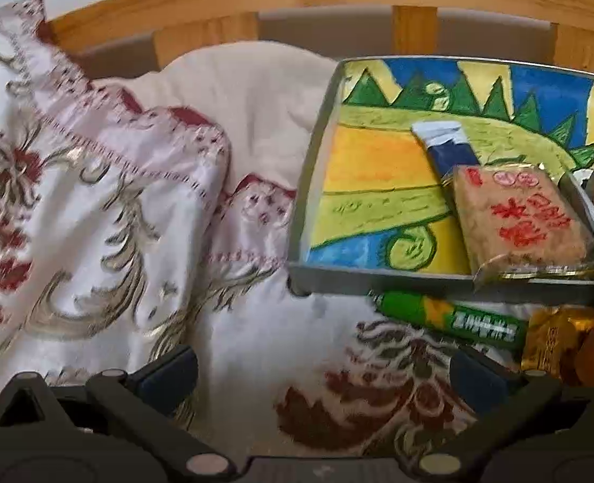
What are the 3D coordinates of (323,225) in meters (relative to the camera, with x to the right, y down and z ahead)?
(0.020, -0.012, 0.292)

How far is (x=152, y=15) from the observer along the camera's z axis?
367mm

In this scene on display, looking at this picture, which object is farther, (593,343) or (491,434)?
(593,343)

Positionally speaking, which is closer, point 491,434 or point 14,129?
point 491,434

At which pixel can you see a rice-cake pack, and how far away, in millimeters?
[519,216], 209 millimeters

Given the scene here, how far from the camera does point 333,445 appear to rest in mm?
171

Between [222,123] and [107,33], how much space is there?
8.38 inches

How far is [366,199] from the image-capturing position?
29.9cm

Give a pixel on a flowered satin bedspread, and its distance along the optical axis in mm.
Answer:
(54, 213), 265 mm

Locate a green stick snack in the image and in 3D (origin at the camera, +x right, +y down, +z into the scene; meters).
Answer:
(455,318), at (0.088, 0.042, 0.205)

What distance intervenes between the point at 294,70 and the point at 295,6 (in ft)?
0.232

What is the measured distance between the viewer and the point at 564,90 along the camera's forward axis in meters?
0.317

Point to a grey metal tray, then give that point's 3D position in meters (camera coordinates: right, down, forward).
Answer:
(428, 280), at (0.073, 0.022, 0.212)

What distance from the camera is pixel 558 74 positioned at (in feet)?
1.035

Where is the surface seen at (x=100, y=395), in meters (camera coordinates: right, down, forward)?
(-0.047, 0.035, 0.080)

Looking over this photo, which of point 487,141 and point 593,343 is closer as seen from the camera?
point 593,343

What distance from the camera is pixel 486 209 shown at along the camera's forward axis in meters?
0.219

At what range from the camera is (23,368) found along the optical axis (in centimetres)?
16.2

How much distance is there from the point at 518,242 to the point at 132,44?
439mm

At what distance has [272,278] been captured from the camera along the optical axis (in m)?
0.270

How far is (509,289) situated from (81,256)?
0.840 ft

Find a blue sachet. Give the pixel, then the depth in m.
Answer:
(450,147), 0.303 m
